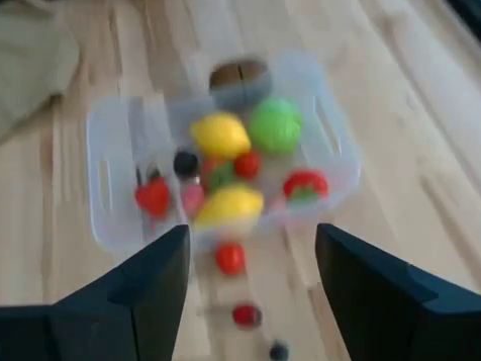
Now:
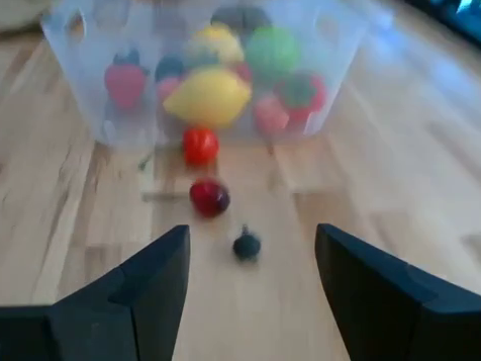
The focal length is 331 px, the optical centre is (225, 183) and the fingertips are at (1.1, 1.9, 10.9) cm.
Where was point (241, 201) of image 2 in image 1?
[269, 307]
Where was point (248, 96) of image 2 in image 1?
[260, 205]
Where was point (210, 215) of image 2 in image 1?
[250, 326]
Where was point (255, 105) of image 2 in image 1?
[267, 207]
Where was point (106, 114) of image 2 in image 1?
[144, 232]
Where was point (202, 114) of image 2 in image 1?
[227, 234]
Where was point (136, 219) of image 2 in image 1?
[197, 337]
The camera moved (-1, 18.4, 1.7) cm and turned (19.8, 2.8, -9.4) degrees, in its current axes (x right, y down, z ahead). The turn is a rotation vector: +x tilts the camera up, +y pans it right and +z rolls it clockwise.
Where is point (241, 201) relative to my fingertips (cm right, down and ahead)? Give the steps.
Same point in image 1: (269, 307)
Lens distortion: small
With the camera's turn undone = (269, 307) rotated by (-19.8, -2.8, 9.4) degrees = (224, 469)
Parallax in y = 469 - 201 = 268 px
Pixels from centre = 469 - 183 = 286 px
Depth = (focal length * move down - pixels from centre * move ahead) / parallax = (331 * 18.4 - 286 * 1.7) / 268 = (6090.4 - 486.2) / 268 = 5604.2 / 268 = 20.9 cm
Right of the camera = (x - centre x) * depth / focal length = (241 - 225) * 20.9 / 331 = 1.0 cm
Down from the camera = (y - centre y) * depth / focal length = (201 - 183) * 20.9 / 331 = 1.1 cm
Offset = (right, down, depth) - fingertips = (1.0, 1.1, 20.9) - (1.1, 1.9, 10.9) = (-0.1, -0.8, 10.0) cm
If I closed now, would that point be between the fingertips? no
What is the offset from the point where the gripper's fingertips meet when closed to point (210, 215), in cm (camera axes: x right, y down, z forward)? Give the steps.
Same point in image 1: (250, 326)
Lens distortion: small
With the camera's turn undone = (250, 326) rotated by (-19.8, -2.8, 9.4) degrees = (197, 494)
Parallax in y = 494 - 215 = 279 px
Pixels from centre = 494 - 183 = 311 px
Depth = (focal length * move down - pixels from centre * move ahead) / parallax = (331 * 18.4 - 311 * 1.7) / 279 = (6090.4 - 528.7) / 279 = 5561.7 / 279 = 19.9 cm
Right of the camera = (x - centre x) * depth / focal length = (210 - 225) * 19.9 / 331 = -0.9 cm
Down from the camera = (y - centre y) * depth / focal length = (215 - 183) * 19.9 / 331 = 1.9 cm
Offset = (right, down, depth) - fingertips = (-0.9, 1.9, 19.9) - (1.1, 1.9, 10.9) = (-2.0, 0.0, 9.0) cm
If I closed now, would that point be between the fingertips? no
